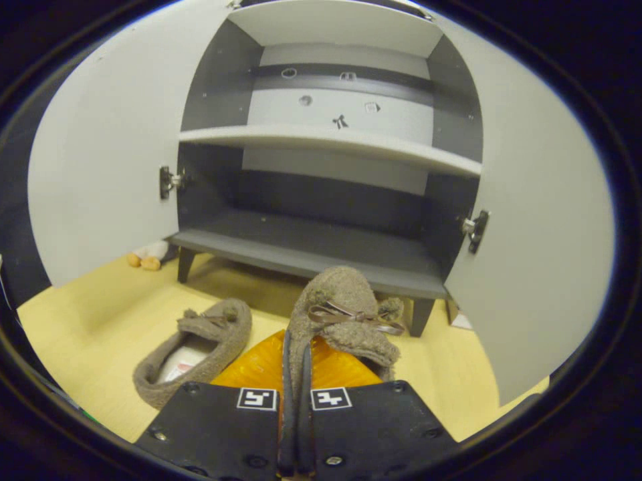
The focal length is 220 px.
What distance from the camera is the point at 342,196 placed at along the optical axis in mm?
510

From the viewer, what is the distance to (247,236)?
1.132 ft

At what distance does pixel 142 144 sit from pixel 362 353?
37.2 cm

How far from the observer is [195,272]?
407 mm

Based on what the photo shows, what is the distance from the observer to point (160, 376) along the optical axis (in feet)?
0.449

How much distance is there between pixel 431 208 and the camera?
0.414 m

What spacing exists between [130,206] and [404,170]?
551 mm

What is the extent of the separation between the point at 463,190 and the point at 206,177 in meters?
0.466

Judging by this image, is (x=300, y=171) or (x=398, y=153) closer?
(x=398, y=153)

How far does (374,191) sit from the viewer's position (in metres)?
0.493

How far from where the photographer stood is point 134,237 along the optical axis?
224 mm

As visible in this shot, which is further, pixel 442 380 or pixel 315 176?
pixel 315 176

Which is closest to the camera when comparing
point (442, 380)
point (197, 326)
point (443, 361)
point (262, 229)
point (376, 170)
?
point (197, 326)

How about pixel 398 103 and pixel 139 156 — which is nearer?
pixel 139 156

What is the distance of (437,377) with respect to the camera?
22.1 cm

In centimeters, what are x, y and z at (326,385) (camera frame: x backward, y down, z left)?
(-7.4, 7.3, -0.5)

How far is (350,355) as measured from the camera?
0.108m

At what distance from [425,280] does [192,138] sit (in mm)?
438

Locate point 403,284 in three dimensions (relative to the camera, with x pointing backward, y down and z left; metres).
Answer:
(-0.264, 0.064, -0.111)

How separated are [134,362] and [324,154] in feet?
1.940

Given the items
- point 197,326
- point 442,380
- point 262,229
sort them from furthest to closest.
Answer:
1. point 262,229
2. point 442,380
3. point 197,326

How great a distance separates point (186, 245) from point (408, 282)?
340mm

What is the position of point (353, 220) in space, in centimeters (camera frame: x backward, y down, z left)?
(-52.7, -5.7, -8.2)
